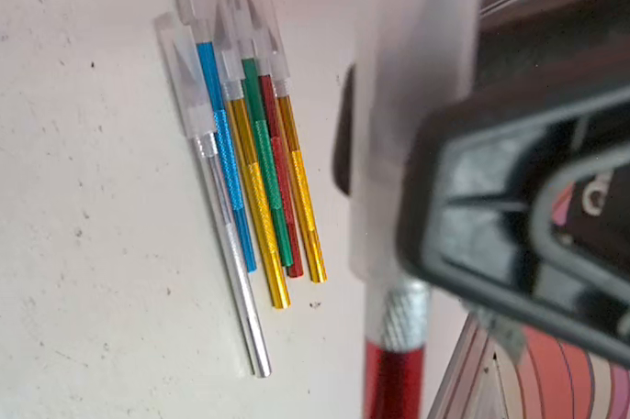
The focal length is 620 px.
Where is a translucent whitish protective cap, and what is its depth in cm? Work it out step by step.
Location: (170, 32)
Edges: (167, 14), (201, 135)
Size in pixels = √((201 - 167)² + (135 - 14)²) = 126 px
Real size ≈ 4.7 cm
Distance = focal length · real size / size in pixels = 620 · 4.7 / 126 = 23.1 cm
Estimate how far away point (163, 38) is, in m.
0.24
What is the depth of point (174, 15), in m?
0.25
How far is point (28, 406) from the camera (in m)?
0.17
